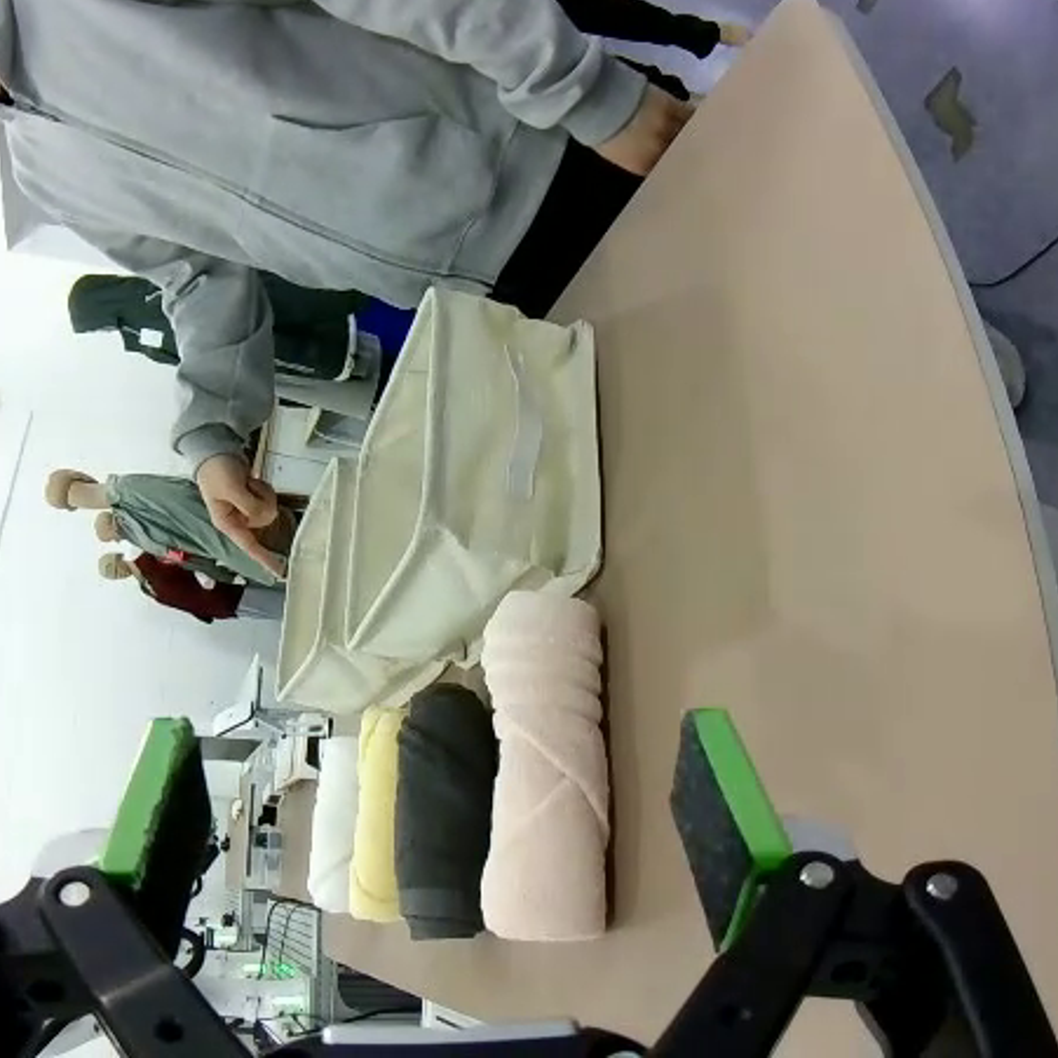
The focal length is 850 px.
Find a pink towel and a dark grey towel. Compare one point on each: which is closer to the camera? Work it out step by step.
Pink towel: pixel (540, 653), depth ≈ 52.0 cm
Dark grey towel: pixel (446, 742), depth ≈ 66.3 cm
Compare the depths: 52.0 < 66.3
Closer to the camera: pink towel
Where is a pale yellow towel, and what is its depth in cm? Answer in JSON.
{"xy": [369, 848], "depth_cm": 78.8}
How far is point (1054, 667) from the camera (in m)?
0.24
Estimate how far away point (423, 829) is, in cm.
63.6
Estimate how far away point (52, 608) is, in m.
4.46
